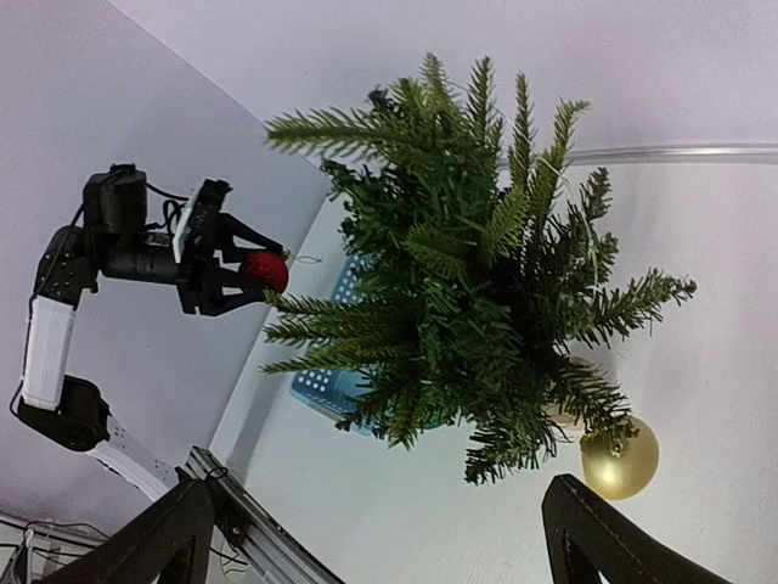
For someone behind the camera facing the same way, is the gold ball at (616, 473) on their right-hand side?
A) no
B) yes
B
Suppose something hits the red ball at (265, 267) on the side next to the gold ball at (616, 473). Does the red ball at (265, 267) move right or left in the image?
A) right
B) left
B
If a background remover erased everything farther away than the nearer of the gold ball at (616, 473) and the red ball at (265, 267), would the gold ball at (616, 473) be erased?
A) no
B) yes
A
